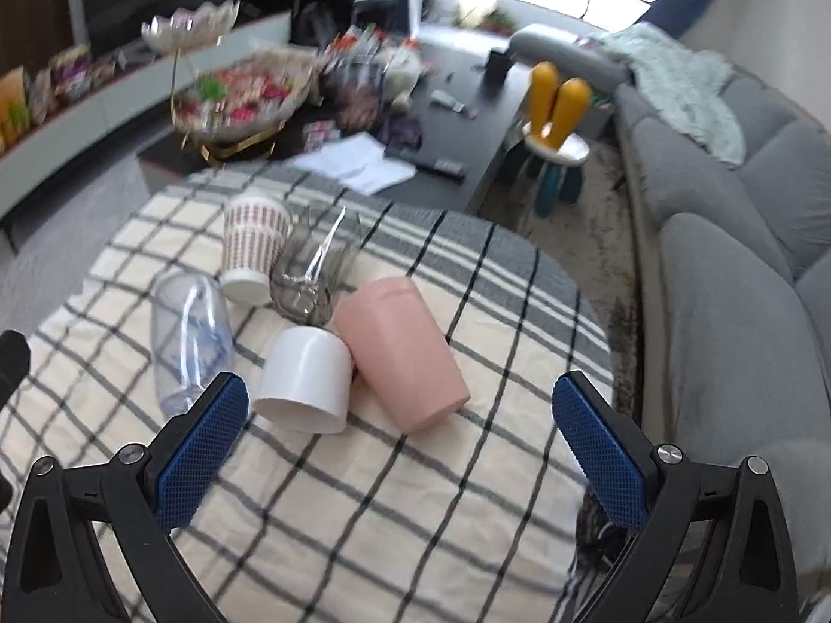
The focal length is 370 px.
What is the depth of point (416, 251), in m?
0.395
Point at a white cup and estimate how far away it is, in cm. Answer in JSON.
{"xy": [306, 381], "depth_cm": 22.7}
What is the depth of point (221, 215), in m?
0.403
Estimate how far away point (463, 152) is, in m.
0.721
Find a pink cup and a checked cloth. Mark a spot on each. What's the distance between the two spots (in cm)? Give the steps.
Pink cup: pixel (386, 324), depth ~ 26.1 cm
Checked cloth: pixel (365, 529), depth ~ 21.7 cm
Gap in the image plane ~ 14.8 cm
Depth gap = 26.1 - 21.7 = 4.4 cm
Straight-line distance = sqrt(gap in the image plane**2 + depth gap**2) = sqrt(14.8**2 + 4.4**2) = 15.4 cm
